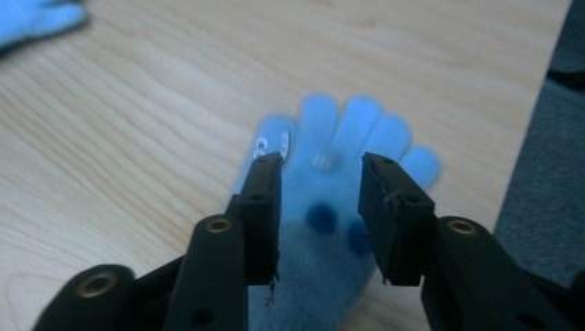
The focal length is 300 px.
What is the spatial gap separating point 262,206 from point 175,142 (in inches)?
3.86

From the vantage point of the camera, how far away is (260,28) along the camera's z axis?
0.619 feet

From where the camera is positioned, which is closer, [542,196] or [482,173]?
[482,173]

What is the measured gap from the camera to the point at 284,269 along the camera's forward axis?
117 millimetres

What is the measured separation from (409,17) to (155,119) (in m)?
0.173

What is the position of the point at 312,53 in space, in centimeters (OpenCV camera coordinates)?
(1.2, -6.8, 18.2)

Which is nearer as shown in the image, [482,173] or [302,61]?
[482,173]

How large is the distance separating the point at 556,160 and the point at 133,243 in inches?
42.97

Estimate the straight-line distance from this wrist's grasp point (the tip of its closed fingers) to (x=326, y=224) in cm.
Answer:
2.3

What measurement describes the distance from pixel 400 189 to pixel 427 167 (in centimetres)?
7.7

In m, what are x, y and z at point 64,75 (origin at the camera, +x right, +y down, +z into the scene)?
(-0.129, -0.051, 0.169)

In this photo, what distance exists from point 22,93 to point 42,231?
3.26 inches

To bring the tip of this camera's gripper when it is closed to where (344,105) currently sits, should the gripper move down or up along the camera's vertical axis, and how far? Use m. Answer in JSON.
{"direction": "up", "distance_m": 0.040}

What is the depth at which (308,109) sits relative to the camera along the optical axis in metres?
0.156

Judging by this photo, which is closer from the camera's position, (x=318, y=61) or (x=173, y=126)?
(x=173, y=126)

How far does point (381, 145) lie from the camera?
0.147m

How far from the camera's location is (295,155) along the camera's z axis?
0.142m

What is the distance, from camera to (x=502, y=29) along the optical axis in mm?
198

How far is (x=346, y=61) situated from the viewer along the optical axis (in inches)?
7.10

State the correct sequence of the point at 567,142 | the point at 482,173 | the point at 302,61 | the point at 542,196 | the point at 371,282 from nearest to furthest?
the point at 371,282
the point at 482,173
the point at 302,61
the point at 542,196
the point at 567,142

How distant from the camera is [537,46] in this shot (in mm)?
193

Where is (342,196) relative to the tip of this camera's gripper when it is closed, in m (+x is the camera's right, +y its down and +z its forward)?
(0.014, 0.007, 0.020)

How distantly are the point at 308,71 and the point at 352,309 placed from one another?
128 mm

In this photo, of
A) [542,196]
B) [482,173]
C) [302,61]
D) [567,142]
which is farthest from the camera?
[567,142]

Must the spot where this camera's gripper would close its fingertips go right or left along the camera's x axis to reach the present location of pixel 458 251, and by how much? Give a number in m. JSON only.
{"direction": "right", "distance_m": 0.025}

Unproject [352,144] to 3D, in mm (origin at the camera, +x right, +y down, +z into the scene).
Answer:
(30, -10, 147)

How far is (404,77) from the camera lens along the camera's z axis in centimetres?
17.7
